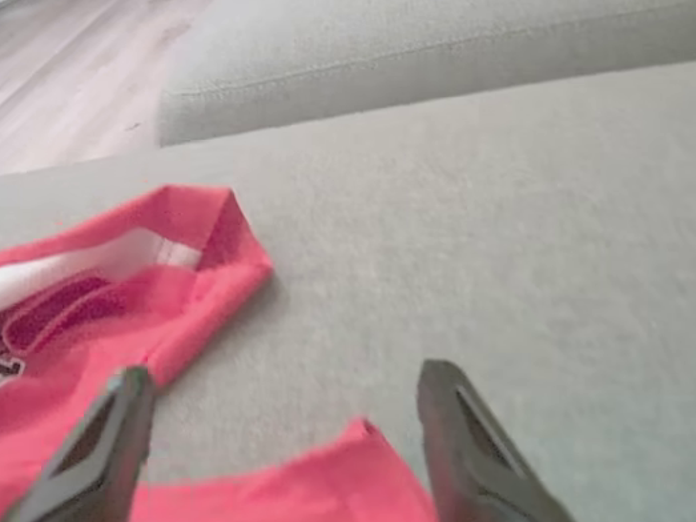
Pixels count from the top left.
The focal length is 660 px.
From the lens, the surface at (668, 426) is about 0.182 m away.
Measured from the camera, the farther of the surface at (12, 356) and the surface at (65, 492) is the surface at (12, 356).
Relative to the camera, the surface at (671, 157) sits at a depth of 0.287 m.
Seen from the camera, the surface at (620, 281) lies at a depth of 0.229 m.
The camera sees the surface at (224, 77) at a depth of 0.620 m.
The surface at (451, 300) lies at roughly 0.235 m from the camera.
